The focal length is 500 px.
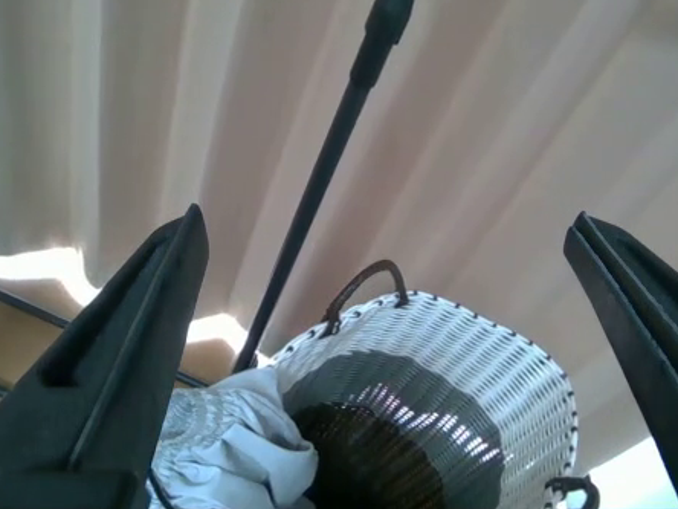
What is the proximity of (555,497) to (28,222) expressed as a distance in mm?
989

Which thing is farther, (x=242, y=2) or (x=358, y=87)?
(x=242, y=2)

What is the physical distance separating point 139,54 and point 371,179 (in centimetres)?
36.4

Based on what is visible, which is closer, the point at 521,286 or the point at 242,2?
the point at 242,2

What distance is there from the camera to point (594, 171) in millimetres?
631

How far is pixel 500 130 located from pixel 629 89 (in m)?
0.150

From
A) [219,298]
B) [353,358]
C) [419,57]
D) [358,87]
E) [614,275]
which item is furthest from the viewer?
[219,298]

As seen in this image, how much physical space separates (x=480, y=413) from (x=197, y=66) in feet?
2.221

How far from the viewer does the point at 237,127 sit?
0.723 metres

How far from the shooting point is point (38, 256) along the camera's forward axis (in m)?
1.010

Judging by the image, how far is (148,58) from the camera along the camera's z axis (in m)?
0.693

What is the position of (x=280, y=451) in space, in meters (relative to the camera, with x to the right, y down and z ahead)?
(-0.052, 0.180, 0.458)

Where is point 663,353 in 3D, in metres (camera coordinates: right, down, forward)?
(0.084, 0.026, 0.125)

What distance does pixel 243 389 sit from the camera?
0.471 meters

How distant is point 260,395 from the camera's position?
1.599 feet

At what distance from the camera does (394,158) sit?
27.27 inches

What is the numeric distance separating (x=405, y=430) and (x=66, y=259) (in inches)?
29.15

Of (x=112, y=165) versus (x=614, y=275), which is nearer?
(x=614, y=275)

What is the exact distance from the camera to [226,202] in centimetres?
82.0

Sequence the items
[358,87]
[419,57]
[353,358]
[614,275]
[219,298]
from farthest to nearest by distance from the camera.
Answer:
[219,298], [353,358], [419,57], [358,87], [614,275]

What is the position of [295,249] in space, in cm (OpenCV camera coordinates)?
(-4.7, -0.5, 56.7)

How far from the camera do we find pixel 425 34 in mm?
581

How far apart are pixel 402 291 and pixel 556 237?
241 mm
